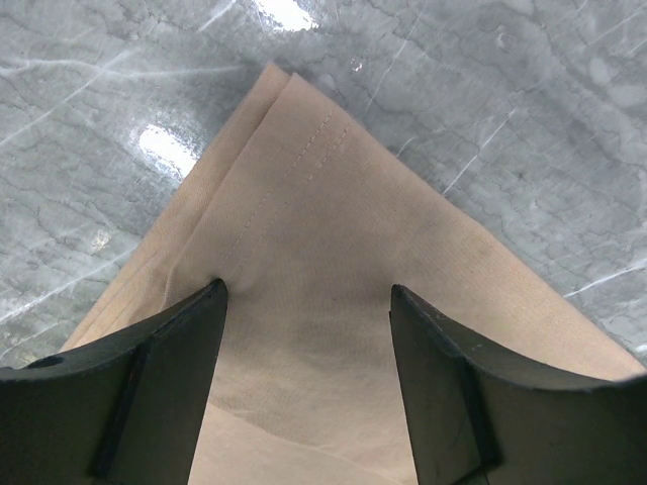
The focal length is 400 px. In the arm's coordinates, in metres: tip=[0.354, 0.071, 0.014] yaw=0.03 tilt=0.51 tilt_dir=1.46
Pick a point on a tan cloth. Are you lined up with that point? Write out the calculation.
Tan cloth: at (295, 209)
Spot straight below the gripper: (306, 286)
Error right in the picture ~ -0.004 m
Error up in the picture ~ 0.032 m
Picture right, in the arm's axes = (cos(yaw), sin(yaw)) = (cos(0.03), sin(0.03)) = (1.000, 0.030)
Picture up, in the arm's axes = (-sin(yaw), cos(yaw)) = (-0.030, 1.000)
Move = error right * picture right + error up * picture up = -0.004 * (1.000, 0.030) + 0.032 * (-0.030, 1.000) = (-0.005, 0.032) m
New position = tip + move = (0.354, 0.071) + (-0.005, 0.032) = (0.349, 0.103) m
Length of the move = sqrt((-0.005)**2 + 0.032**2) = 0.032 m
Lined up (within 0.02 m)? 0.032 >= 0.02, so no
